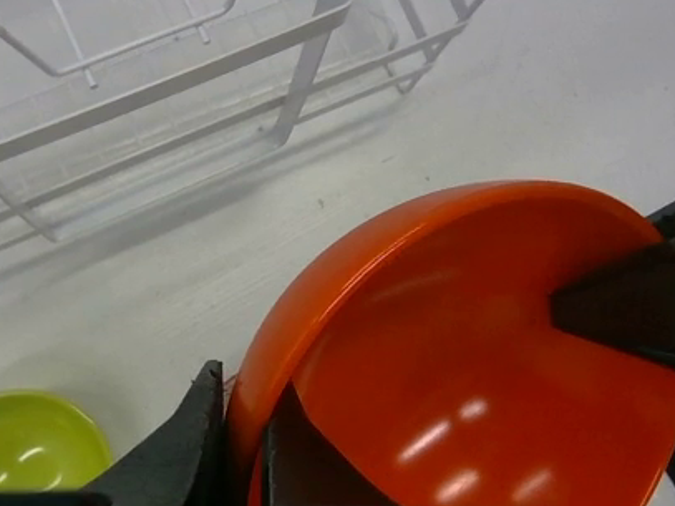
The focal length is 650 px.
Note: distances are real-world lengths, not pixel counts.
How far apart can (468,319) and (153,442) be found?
9.5cm

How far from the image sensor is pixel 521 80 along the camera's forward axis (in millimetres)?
545

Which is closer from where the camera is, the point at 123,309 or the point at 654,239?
the point at 654,239

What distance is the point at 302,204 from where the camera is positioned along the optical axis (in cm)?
48.4

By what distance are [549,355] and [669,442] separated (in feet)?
0.108

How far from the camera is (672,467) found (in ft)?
1.602

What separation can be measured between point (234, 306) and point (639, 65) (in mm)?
392

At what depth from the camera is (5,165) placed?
44.5 cm

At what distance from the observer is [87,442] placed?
396mm

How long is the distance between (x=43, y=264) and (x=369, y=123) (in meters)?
0.262

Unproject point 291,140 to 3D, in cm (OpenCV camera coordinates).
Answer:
(-3.6, -8.4, 49.3)

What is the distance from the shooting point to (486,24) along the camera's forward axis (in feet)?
1.802

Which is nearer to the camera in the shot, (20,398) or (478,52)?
(20,398)

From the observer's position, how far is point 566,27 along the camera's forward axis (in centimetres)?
56.4

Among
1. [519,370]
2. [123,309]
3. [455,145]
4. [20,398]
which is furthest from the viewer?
[455,145]

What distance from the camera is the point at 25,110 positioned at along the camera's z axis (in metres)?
0.454

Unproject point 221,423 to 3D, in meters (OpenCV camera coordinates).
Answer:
(-0.021, 0.031, 0.114)

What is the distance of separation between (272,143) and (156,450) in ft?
1.351

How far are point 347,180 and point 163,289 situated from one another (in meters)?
0.160

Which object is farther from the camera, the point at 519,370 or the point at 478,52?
the point at 478,52

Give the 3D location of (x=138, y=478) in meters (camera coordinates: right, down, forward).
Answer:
(-0.026, 0.030, 0.082)

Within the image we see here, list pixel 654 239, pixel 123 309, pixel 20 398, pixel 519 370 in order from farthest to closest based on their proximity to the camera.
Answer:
pixel 123 309 > pixel 20 398 > pixel 519 370 > pixel 654 239

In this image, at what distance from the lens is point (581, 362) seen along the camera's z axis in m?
0.165
